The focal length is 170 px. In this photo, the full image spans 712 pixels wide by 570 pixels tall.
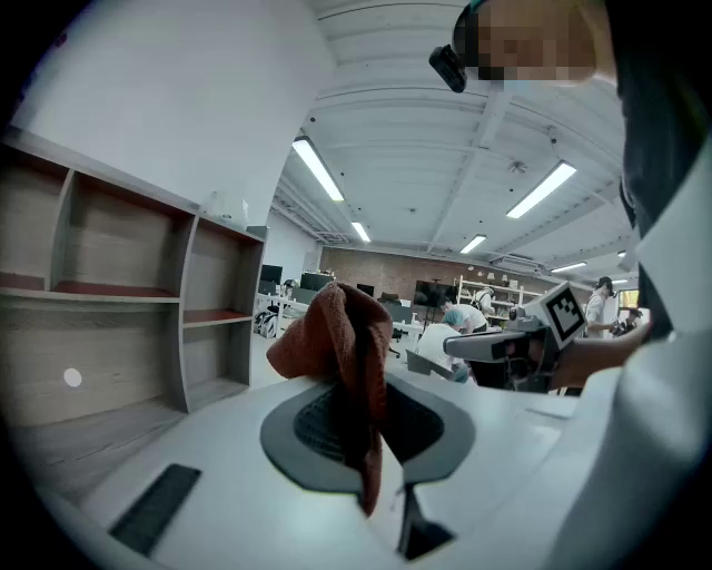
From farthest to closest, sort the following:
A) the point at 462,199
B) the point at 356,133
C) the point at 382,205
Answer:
1. the point at 382,205
2. the point at 462,199
3. the point at 356,133

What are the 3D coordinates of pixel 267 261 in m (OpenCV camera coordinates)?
(-2.124, -0.545, 3.612)

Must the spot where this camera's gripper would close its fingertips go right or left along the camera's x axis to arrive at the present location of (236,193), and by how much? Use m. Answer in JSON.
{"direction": "left", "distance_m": 0.470}

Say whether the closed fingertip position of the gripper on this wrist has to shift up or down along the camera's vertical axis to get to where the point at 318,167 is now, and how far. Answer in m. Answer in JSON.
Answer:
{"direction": "up", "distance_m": 1.438}

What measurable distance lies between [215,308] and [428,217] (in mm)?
3790

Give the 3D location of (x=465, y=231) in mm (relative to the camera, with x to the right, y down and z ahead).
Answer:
(2510, -1260, 3471)

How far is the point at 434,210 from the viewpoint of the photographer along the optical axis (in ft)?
9.891

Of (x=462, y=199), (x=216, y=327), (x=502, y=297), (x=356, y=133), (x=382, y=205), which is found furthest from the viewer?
(x=502, y=297)

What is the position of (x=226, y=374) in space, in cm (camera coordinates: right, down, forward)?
(-54.3, 37.1, 53.5)

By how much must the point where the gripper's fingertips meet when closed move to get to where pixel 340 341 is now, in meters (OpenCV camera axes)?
(-0.017, -0.023, -0.024)

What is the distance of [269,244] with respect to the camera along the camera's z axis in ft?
11.916

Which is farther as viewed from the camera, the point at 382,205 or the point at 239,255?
the point at 382,205

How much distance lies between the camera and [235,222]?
16.55 inches

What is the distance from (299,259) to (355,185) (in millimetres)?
2739

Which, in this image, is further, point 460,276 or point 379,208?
point 460,276

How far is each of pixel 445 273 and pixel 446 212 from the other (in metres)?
2.063

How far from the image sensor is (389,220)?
12.489ft

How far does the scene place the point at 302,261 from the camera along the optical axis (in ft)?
15.252

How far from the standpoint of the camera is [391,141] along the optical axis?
5.266 ft

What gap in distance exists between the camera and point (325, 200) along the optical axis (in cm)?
327.2

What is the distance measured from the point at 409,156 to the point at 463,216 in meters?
1.825

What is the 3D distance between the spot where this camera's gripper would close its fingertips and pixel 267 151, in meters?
0.905

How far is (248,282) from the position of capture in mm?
547

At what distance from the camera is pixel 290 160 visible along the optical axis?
6.877ft

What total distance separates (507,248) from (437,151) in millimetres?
3551

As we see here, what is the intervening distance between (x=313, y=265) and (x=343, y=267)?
946 millimetres

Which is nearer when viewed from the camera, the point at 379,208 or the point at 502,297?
the point at 379,208
